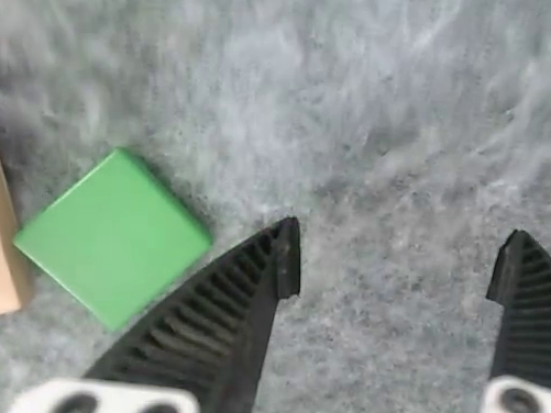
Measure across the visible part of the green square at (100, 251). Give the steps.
Physical size ≈ 3.6 cm
Endpoints: (63, 287), (167, 190)
Size in pixels = √((167 − 63)² + (287 − 190)²) = 142 px
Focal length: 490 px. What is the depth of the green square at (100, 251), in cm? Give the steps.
Distance = focal length × physical size ÷ size in pixels = 490 × 3.6 ÷ 142 = 12.4 cm
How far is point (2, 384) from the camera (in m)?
0.143
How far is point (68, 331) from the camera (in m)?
0.142
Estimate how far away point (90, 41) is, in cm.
12.9
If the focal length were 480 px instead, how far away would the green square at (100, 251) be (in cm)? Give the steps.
Distance = focal length × physical size ÷ size in pixels = 480 × 3.6 ÷ 142 = 12.2 cm
